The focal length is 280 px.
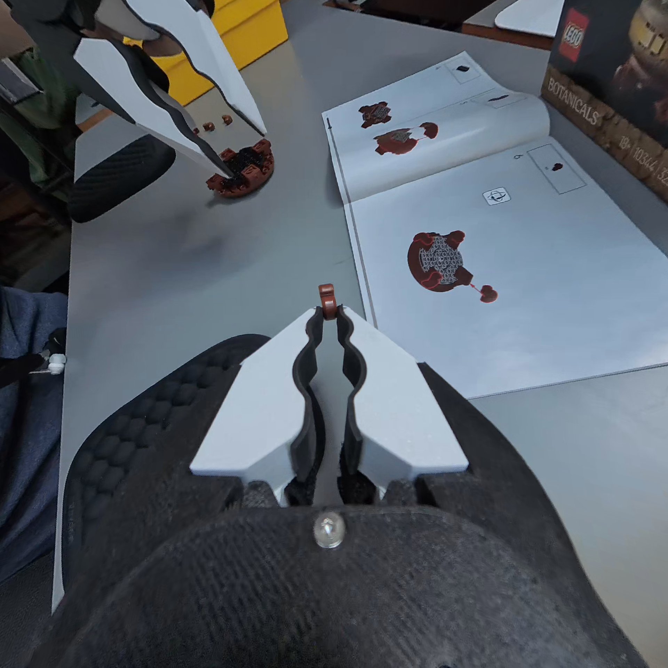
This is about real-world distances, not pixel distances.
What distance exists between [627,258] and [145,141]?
607mm

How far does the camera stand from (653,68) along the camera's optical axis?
0.529ft

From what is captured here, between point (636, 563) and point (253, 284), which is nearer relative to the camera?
point (636, 563)

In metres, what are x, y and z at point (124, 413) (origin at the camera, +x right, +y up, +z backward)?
(-0.154, -0.058, -0.206)

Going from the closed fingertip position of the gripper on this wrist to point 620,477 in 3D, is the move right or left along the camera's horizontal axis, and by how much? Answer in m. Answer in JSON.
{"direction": "right", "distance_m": 0.132}

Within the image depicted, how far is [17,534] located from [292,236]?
1.267 ft

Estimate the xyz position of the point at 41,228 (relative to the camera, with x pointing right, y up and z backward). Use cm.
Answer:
(-237.9, 85.6, -228.0)

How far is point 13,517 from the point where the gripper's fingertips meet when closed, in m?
0.366

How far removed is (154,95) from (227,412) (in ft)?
0.760

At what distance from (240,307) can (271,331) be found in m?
0.045

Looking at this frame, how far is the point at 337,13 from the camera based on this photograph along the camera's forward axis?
1.663 feet

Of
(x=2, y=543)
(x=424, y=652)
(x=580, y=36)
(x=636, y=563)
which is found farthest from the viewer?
(x=2, y=543)

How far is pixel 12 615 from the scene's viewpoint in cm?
27.3

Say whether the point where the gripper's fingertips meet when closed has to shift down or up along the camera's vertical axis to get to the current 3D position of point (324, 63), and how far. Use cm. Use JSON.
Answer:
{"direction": "up", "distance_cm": 39.7}

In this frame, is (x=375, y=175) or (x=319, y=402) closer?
(x=319, y=402)

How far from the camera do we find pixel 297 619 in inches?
1.59

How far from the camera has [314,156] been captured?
0.319 meters

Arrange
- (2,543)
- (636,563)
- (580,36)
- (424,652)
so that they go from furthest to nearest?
1. (2,543)
2. (580,36)
3. (636,563)
4. (424,652)

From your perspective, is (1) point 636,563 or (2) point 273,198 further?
(2) point 273,198

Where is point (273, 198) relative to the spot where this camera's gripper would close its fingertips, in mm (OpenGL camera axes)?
(-64, 134, -152)

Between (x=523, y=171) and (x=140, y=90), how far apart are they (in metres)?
0.278

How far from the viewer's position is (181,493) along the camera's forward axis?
0.195 ft

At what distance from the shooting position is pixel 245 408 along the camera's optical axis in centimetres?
7.9

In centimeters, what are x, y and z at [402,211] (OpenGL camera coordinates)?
(5.9, 10.6, -24.1)

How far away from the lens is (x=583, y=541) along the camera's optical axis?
12.2 cm

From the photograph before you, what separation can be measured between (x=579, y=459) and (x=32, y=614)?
474 mm

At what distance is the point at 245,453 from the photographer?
0.220 feet
